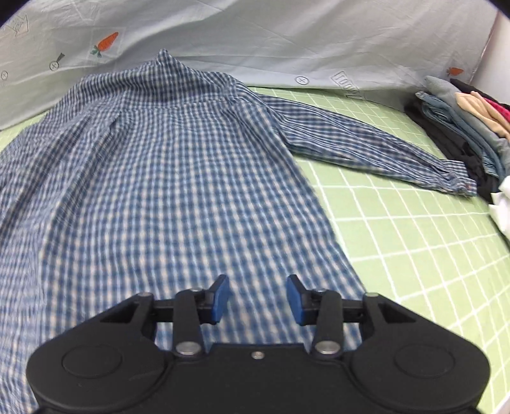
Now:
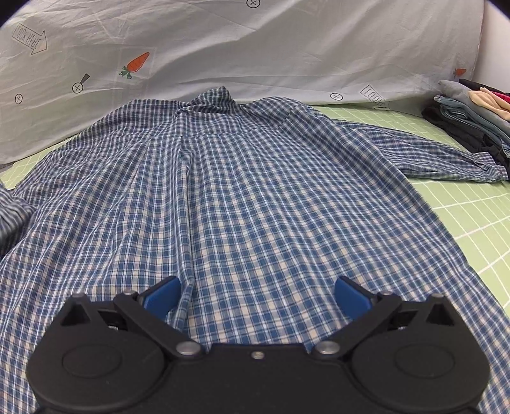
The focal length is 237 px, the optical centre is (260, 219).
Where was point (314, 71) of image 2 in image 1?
[281, 53]
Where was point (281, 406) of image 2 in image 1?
on the gripper
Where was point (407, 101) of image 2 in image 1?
[386, 93]
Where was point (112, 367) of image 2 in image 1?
on the gripper
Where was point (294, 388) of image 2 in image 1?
on the gripper
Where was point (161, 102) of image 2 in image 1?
[118, 81]
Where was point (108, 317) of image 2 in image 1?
on the gripper
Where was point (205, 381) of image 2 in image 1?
on the gripper
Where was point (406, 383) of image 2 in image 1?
on the gripper
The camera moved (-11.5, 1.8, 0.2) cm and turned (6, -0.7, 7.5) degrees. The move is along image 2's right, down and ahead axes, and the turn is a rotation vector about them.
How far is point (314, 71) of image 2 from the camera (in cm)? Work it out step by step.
Same point in image 1: (281, 53)
Lens distortion: too large to triangulate
Estimated depth ≈ 44.9 cm
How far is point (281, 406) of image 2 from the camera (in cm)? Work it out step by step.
Same point in image 1: it moves with the camera, so can't triangulate
Estimated depth ≈ 3.6 cm
